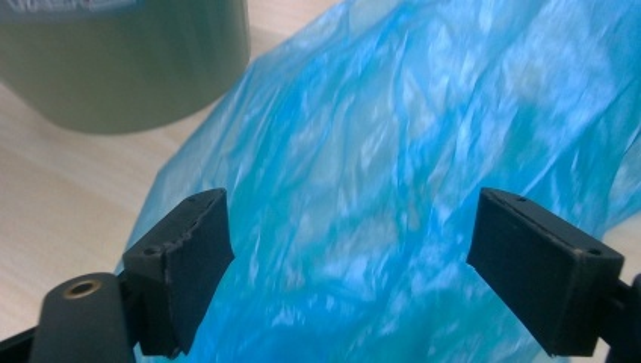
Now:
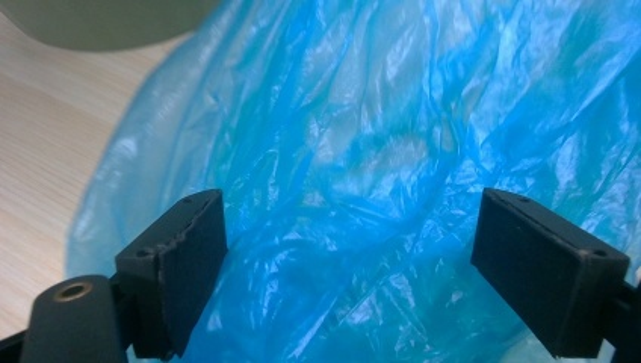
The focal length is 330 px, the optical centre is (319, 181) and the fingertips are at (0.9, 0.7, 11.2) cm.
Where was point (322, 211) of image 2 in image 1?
[304, 289]
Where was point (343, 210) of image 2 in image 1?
[322, 291]
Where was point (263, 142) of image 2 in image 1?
[248, 220]
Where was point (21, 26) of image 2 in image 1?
[39, 112]
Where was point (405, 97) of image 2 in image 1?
[377, 185]
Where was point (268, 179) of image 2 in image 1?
[250, 258]
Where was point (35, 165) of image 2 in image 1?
[49, 245]
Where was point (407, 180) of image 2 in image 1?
[378, 262]
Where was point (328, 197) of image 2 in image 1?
[309, 276]
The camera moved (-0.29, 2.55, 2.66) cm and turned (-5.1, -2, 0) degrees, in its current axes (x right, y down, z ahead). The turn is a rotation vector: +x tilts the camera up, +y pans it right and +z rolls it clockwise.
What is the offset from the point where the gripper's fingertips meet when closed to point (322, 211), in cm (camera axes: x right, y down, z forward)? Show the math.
In image 1: (304, 289)
Lens distortion: small
Corrected for the turn = (304, 289) rotated by (5.1, 2, 0) degrees = (316, 257)
Disparity in y = 257 - 211 = 46 px
Pixels from centre = 257 - 181 = 76 px
Depth = (focal length * move down - pixels from centre * move ahead) / disparity = (330 * 2.55 - 76 * 2.66) / 46 = (841.5 - 202.16) / 46 = 639.34 / 46 = 13.9 cm
Right of the camera = (x - centre x) * depth / focal length = (322 - 319) * 13.9 / 330 = 0.1 cm
Down from the camera = (y - centre y) * depth / focal length = (211 - 181) * 13.9 / 330 = 1.3 cm
From the fingertips = (right, down, depth) - fingertips = (0.1, 1.3, 13.9) - (0.9, 0.7, 11.2) = (-0.8, 0.6, 2.7) cm
Is that point where the fingertips would close? no
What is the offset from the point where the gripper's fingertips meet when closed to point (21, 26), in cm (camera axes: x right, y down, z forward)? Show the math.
In image 1: (39, 112)
Lens distortion: small
Corrected for the turn = (39, 112) rotated by (5.1, 2, 0) degrees = (52, 83)
Disparity in y = 83 - 26 = 57 px
Pixels from centre = 83 - 181 = -98 px
Depth = (focal length * move down - pixels from centre * move ahead) / disparity = (330 * 2.55 - (-98) * 2.66) / 57 = (841.5 - (-260.68)) / 57 = 1102.18 / 57 = 19.3 cm
Right of the camera = (x - centre x) * depth / focal length = (21 - 319) * 19.3 / 330 = -17.4 cm
Down from the camera = (y - centre y) * depth / focal length = (26 - 181) * 19.3 / 330 = -9.1 cm
From the fingertips = (right, down, depth) - fingertips = (-17.4, -9.1, 19.3) - (0.9, 0.7, 11.2) = (-18.3, -9.8, 8.1) cm
Is that point where the fingertips would close? no
